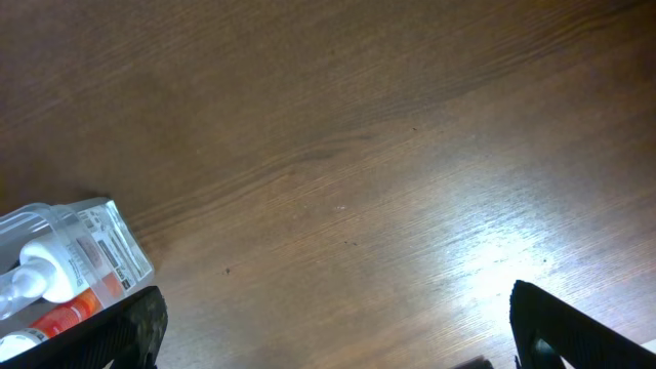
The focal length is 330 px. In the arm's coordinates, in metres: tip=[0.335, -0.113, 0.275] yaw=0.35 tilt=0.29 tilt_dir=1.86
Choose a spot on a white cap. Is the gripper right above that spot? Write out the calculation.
White cap: pixel (18, 341)
Going straight down, the gripper lands at: (322, 178)
Gap right in the picture: about -0.238 m
Gap up in the picture: about -0.111 m
Picture right, in the arm's axes = (cos(yaw), sin(yaw)) = (cos(0.35), sin(0.35)) = (0.939, 0.343)
Picture up, in the arm's axes = (-sin(yaw), cos(yaw)) = (-0.343, 0.939)
Move = gap right * picture right + gap up * picture up = -0.238 * (0.939, 0.343) + (-0.111) * (-0.343, 0.939) = (-0.185, -0.186) m
Target = tip + move = (0.335, -0.113) + (-0.185, -0.186) = (0.150, -0.299) m
Distance to move = sqrt((-0.185)^2 + (-0.186)^2) = 0.262 m
Lined up (within 0.02 m)? 0.262 >= 0.02, so no
